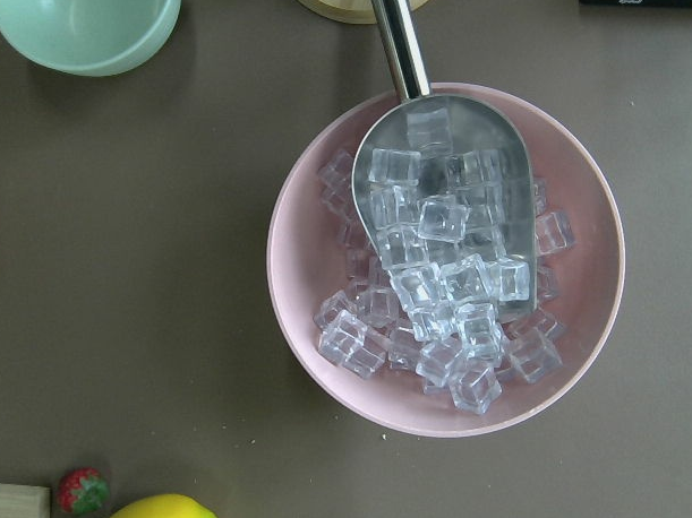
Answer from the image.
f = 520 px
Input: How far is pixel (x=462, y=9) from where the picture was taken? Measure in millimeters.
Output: Approx. 393 millimeters.
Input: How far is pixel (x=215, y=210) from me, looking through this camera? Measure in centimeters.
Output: Approx. 40.2 centimeters.
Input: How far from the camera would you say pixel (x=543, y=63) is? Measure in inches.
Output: Approx. 15.3 inches.
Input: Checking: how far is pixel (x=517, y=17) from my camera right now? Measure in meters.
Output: Approx. 0.390 meters.
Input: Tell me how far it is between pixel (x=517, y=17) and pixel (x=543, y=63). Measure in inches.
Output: Approx. 1.6 inches.
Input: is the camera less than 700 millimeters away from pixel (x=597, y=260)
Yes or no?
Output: Yes.
